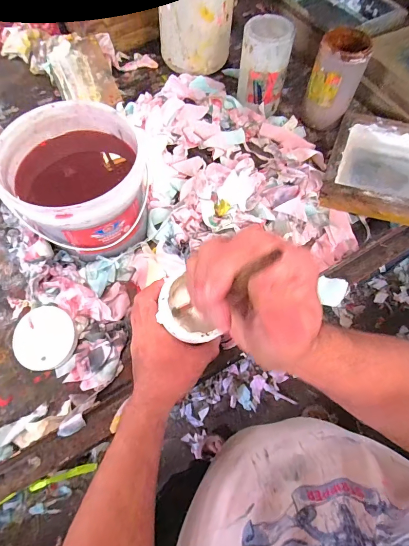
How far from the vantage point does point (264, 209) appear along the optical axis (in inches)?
23.68

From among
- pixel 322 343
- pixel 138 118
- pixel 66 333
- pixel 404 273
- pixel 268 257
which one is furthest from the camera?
pixel 404 273

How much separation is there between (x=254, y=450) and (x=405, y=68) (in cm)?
81.3

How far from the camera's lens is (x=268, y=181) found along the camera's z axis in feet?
2.100

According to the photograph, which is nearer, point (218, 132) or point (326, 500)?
point (326, 500)

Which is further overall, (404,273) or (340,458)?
(404,273)

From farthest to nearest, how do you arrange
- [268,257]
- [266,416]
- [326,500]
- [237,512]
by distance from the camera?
[266,416]
[237,512]
[326,500]
[268,257]

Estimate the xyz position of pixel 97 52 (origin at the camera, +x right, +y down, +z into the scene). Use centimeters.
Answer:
(-24.0, -49.2, 75.3)

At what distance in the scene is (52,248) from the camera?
1.738 feet

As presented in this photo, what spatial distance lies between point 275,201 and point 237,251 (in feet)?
1.487

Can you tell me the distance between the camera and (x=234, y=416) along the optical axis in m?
1.347

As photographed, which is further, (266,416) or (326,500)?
(266,416)

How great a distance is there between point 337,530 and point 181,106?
70.6 cm

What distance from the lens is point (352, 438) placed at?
39.4cm

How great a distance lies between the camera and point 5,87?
2.538ft

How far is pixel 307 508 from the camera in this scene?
11.67 inches

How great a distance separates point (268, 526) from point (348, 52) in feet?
2.374

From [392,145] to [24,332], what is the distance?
30.73 inches

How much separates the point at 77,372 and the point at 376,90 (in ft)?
2.756

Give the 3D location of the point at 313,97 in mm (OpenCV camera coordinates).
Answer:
(221, -354, 679)

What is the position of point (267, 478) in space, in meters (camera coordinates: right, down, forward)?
(0.064, 0.209, 0.343)

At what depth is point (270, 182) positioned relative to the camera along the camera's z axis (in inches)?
25.01

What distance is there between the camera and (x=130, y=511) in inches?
13.52
